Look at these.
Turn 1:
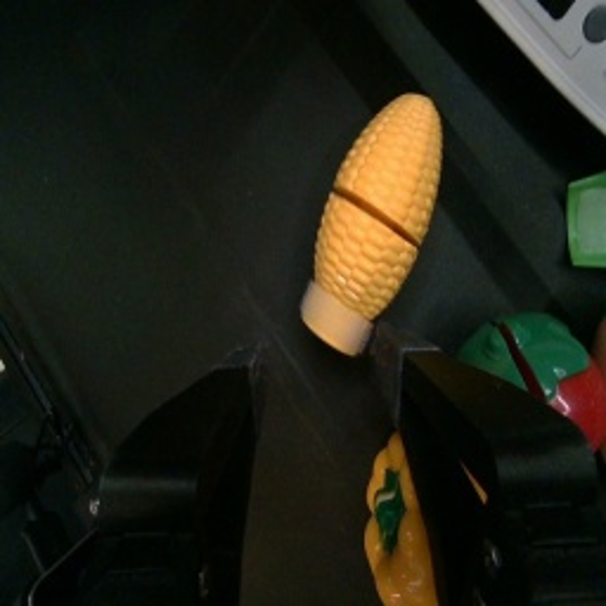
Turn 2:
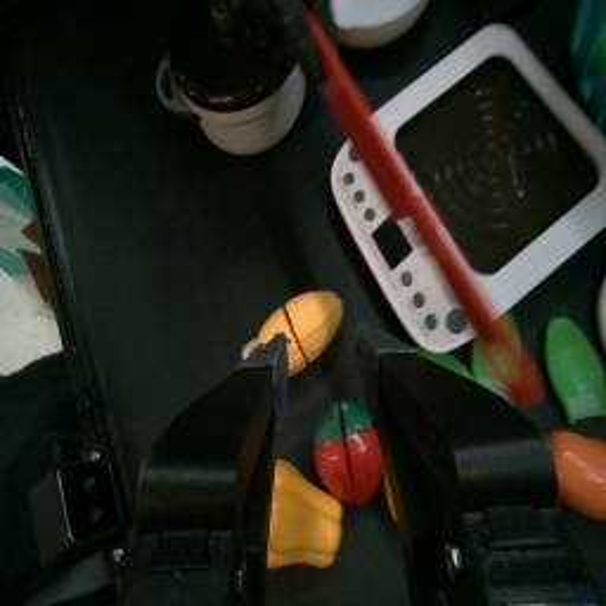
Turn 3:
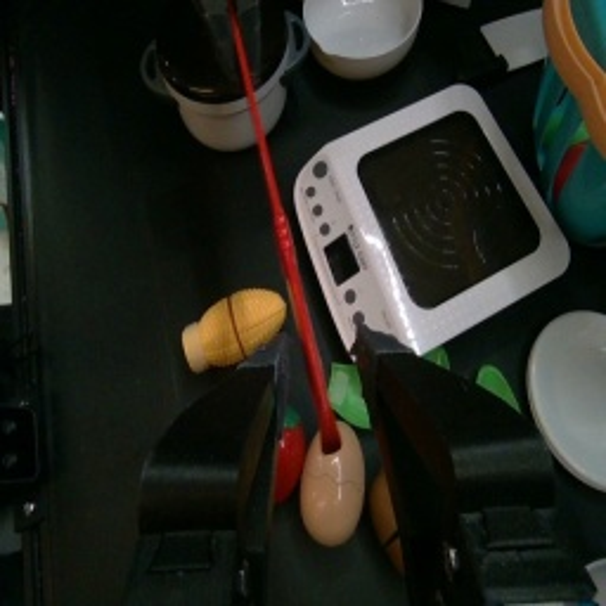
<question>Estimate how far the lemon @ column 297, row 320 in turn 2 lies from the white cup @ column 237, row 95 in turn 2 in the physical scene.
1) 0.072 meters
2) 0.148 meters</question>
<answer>2</answer>
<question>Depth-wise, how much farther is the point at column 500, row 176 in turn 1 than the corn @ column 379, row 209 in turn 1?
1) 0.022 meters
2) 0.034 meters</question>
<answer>1</answer>
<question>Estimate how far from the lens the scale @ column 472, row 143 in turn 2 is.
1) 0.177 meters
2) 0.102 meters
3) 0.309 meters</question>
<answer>3</answer>
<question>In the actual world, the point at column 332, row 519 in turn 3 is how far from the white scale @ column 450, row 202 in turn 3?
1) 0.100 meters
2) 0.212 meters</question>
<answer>2</answer>
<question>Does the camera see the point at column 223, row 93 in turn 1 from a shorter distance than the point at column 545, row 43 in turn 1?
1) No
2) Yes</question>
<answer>1</answer>
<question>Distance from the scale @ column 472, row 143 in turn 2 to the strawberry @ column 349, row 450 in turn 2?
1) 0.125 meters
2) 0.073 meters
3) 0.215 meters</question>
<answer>3</answer>
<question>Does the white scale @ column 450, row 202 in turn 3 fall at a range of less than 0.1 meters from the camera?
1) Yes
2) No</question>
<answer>2</answer>
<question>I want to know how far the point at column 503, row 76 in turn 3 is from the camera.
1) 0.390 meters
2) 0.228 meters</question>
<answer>1</answer>
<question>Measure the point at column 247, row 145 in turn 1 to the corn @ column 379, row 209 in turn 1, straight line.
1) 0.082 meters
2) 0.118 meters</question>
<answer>1</answer>
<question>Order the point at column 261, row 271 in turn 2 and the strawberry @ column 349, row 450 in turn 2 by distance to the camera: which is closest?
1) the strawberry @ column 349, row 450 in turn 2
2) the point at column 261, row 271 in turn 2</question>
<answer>1</answer>
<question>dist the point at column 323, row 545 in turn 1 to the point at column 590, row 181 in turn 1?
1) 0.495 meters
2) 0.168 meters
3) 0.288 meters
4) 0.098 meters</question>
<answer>2</answer>
